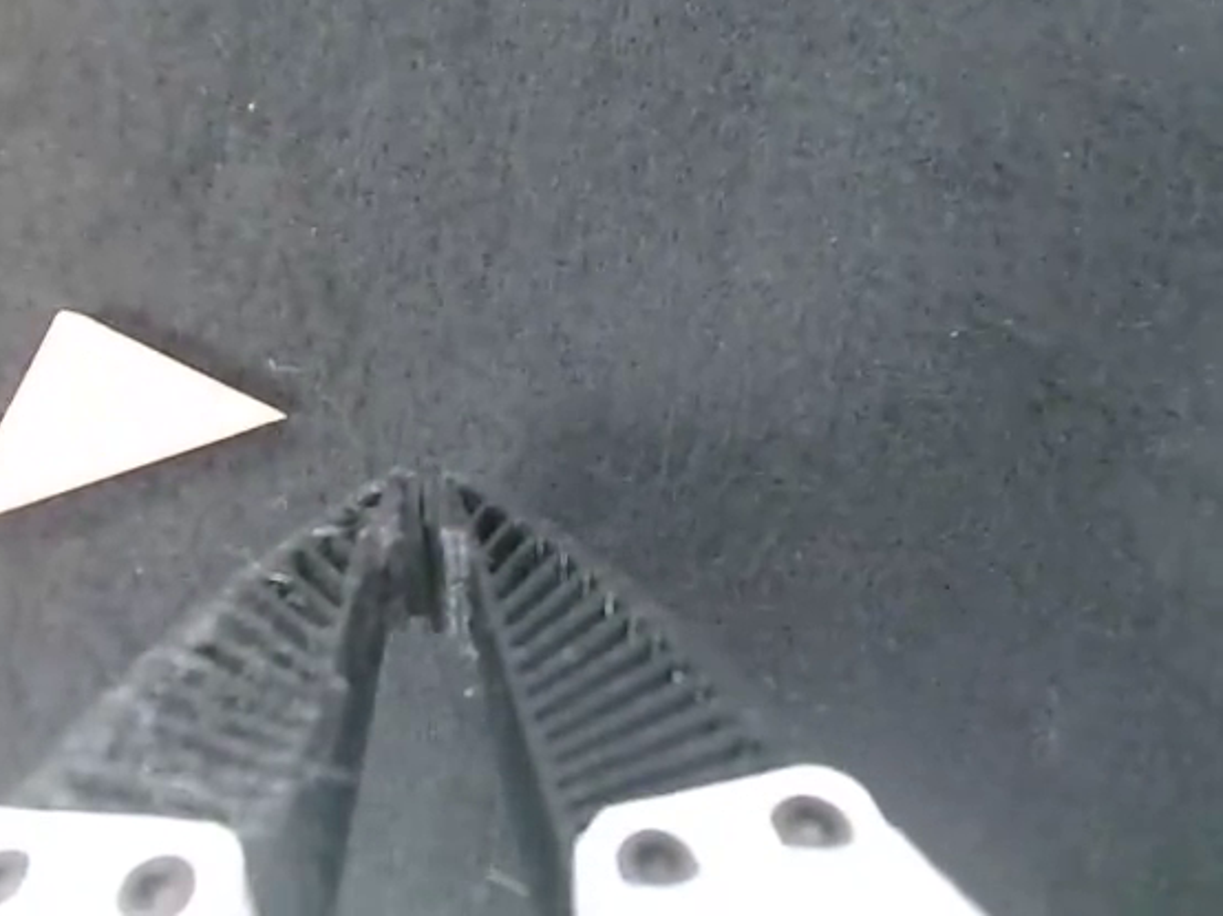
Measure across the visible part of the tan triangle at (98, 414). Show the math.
Physical size ≈ 2.5 cm
Opposite edges: (64, 312), (118, 473)
Size in pixels = √((118 - 64)² + (473 - 312)²) = 170 px
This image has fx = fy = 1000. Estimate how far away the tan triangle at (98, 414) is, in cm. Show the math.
Depth = focal length × physical size / size in pixels = 1000 × 2.5 / 170 = 14.7 cm
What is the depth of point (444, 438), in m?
0.16
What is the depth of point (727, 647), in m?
0.16
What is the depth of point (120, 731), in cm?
8.8
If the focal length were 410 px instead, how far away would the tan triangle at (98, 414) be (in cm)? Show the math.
Depth = focal length × physical size / size in pixels = 410 × 2.5 / 170 = 6.0 cm
